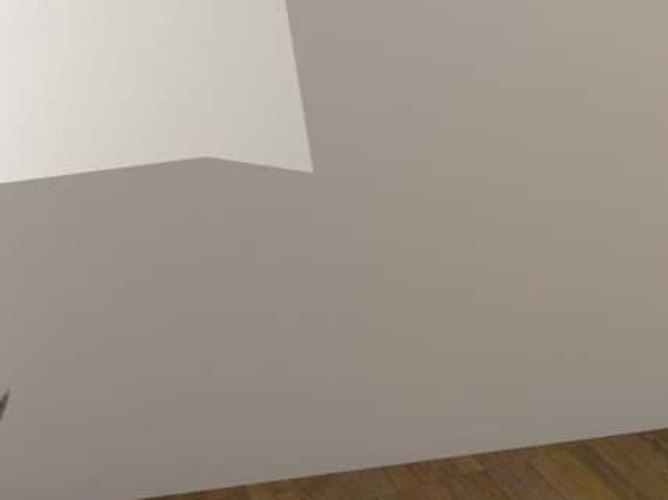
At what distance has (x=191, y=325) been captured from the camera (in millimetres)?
3579

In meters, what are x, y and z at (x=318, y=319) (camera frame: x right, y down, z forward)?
(-0.04, 0.18, 3.57)

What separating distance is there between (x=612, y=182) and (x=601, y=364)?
489 millimetres

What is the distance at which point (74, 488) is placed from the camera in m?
3.71

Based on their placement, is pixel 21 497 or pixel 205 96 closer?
pixel 205 96

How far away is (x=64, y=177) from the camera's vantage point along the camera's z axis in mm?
3474

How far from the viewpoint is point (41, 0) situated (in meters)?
3.35

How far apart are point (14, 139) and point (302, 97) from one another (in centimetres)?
71

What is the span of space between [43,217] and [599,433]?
5.04 ft

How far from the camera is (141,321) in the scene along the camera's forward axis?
3.58 metres

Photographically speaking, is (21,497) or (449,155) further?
(21,497)

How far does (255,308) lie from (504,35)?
0.94m

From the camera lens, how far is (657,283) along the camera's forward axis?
3.53m

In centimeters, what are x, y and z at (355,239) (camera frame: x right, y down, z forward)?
(6, -3, 351)

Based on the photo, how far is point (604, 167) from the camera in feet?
11.3

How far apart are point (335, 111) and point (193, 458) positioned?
0.99 m

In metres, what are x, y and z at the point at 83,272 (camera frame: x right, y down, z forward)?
(-0.63, 0.05, 3.54)

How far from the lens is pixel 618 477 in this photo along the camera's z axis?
342 cm

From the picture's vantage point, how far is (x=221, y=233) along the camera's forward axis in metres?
3.51

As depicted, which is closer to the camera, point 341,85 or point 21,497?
point 341,85

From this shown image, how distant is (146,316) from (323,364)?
18.3 inches
